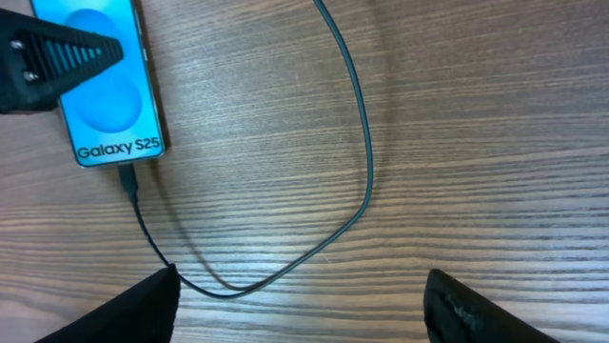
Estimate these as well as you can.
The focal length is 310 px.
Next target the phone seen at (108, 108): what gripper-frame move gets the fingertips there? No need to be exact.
Estimate: 6 inches to the left, 1 inch up and 7 inches forward.
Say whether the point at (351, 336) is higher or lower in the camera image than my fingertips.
The point at (351, 336) is lower in the camera image.
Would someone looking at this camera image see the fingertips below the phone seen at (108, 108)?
Yes.
